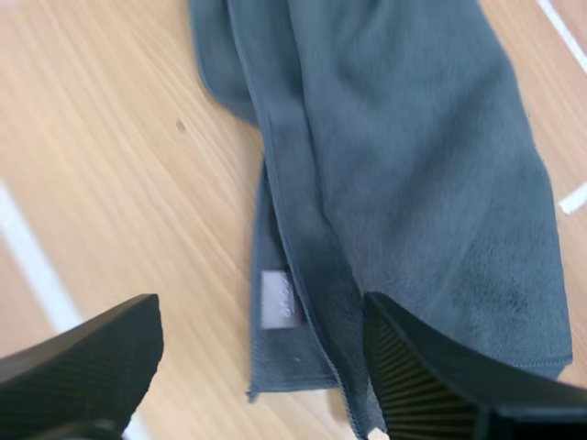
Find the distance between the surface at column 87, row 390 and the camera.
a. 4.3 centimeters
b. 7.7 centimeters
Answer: b
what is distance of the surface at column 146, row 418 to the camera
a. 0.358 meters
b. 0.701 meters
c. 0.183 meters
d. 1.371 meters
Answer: c
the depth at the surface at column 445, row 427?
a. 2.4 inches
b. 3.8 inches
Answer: a
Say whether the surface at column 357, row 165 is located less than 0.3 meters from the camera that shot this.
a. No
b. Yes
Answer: b
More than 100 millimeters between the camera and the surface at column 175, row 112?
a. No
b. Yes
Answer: b
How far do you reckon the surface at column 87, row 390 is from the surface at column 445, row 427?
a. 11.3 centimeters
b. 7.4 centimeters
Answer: b
